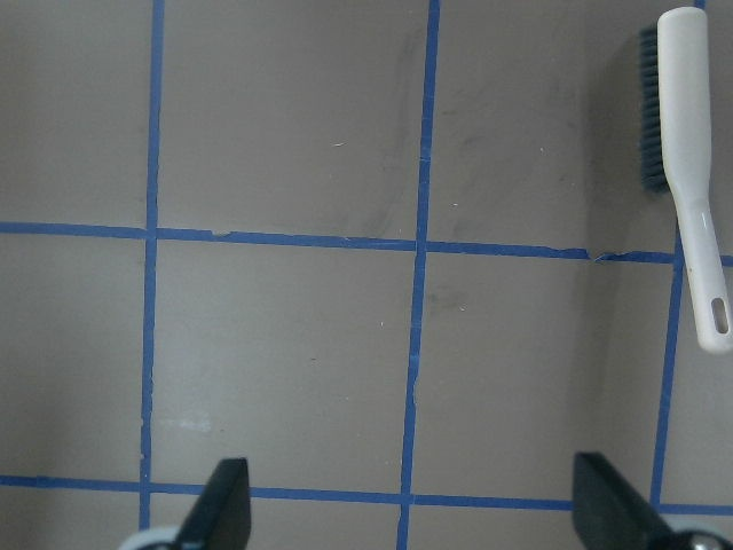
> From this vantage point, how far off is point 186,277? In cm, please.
Somewhere near 48.3 centimeters.
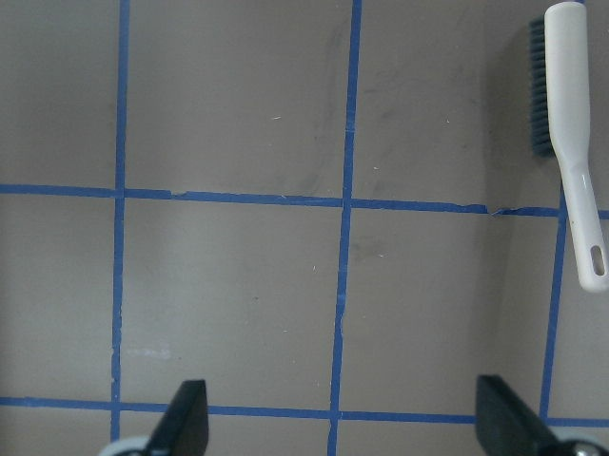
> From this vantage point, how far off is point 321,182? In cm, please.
Somewhere near 47.5 centimeters.
